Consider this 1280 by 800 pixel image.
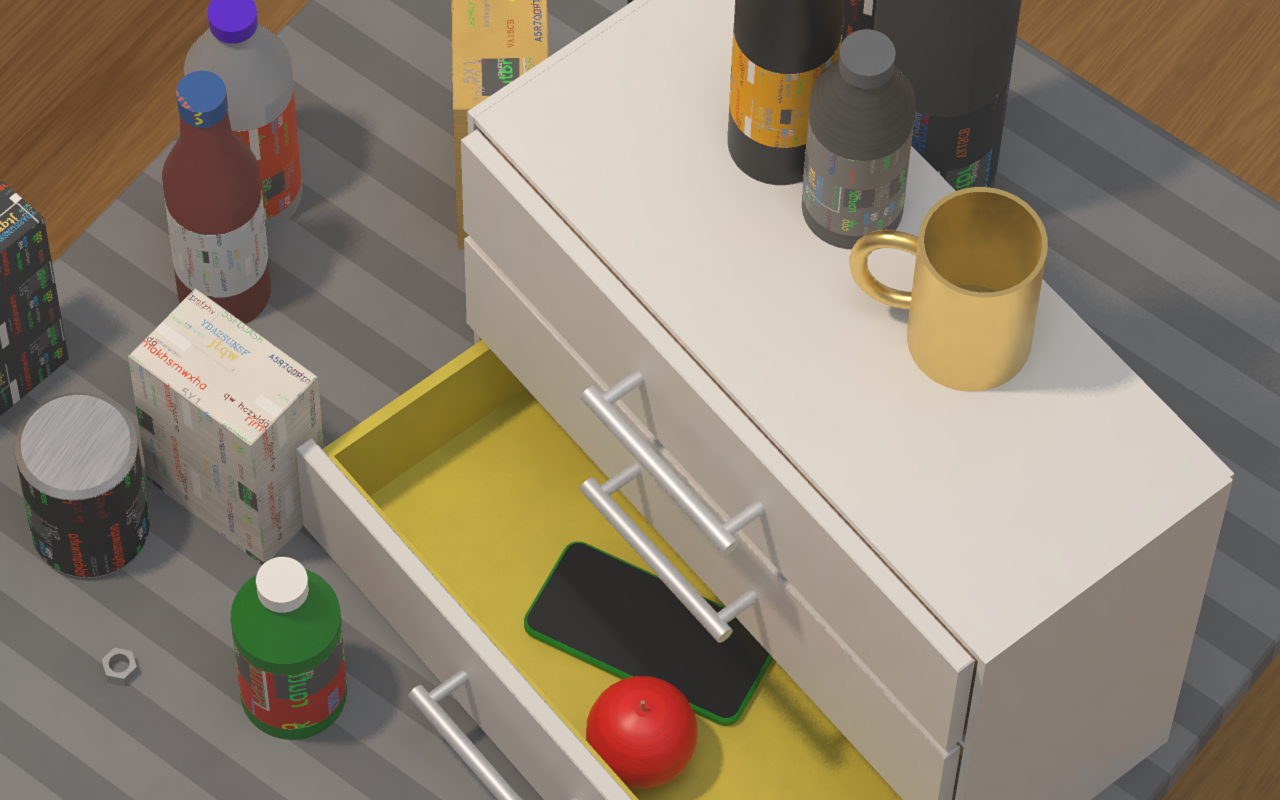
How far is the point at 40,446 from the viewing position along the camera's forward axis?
2954 mm

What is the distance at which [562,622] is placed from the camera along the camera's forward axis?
3005 millimetres

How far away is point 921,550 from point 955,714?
0.315 ft

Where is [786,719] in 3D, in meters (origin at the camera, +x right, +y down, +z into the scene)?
(0.089, 0.194, 2.984)

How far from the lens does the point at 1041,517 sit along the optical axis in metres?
2.69

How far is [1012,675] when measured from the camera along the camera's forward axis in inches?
105.86

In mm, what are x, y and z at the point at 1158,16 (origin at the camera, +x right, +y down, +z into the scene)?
(427, -316, 4043)

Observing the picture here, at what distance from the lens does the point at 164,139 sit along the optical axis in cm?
397.0

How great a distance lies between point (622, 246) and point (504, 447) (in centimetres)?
33.5

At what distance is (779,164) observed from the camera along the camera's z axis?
2772 mm

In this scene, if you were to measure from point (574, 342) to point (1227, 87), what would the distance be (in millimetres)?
1288

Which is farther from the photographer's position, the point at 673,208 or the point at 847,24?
the point at 847,24

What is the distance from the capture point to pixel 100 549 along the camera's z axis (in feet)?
9.85

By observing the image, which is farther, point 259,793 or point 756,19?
point 259,793

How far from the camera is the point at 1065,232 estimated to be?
316.8cm

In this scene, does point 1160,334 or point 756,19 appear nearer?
point 756,19

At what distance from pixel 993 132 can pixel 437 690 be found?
50.4 centimetres

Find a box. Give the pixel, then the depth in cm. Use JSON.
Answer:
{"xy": [225, 423], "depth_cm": 291.1}
